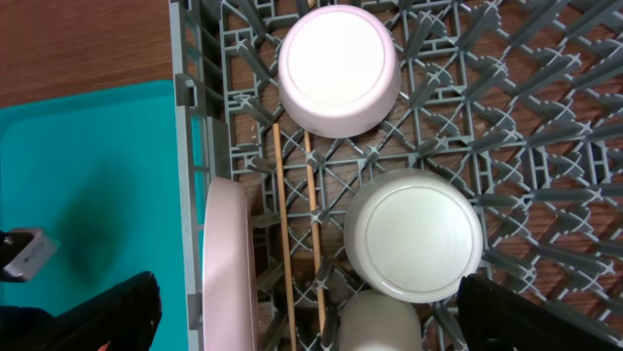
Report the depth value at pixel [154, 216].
~374 millimeters
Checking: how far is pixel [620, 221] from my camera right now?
~301 millimeters
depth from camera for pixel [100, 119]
~394 millimeters
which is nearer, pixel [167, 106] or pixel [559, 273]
pixel [559, 273]
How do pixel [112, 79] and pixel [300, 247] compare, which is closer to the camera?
pixel [300, 247]
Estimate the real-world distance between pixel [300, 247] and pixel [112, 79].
~318 millimeters
